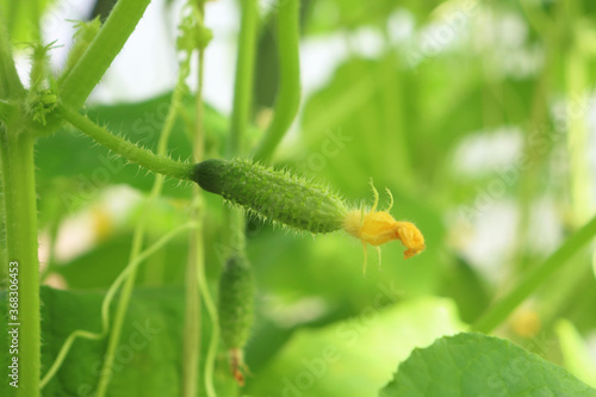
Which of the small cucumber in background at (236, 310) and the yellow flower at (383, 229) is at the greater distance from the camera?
the small cucumber in background
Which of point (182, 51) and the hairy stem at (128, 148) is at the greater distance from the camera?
point (182, 51)
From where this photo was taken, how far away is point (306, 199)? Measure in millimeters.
about 272 mm
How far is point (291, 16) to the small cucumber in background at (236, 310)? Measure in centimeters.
about 10.1 cm
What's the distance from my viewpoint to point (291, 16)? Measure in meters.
about 0.337 m
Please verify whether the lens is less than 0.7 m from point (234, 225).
yes
